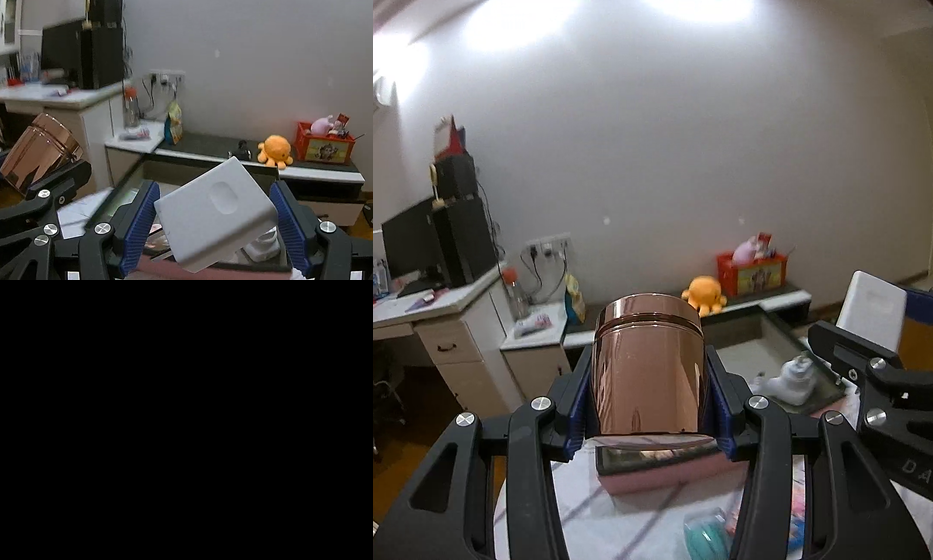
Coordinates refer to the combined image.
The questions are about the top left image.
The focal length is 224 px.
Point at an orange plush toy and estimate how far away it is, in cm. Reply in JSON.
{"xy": [274, 150], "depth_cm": 108.7}
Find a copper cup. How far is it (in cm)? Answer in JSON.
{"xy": [40, 154], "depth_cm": 10.8}
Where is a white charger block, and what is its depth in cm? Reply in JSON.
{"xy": [216, 215], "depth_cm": 9.0}
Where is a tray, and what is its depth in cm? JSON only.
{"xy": [214, 277], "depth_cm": 22.8}
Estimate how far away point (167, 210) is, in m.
0.10
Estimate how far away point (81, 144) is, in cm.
100.8
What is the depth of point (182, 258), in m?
0.08
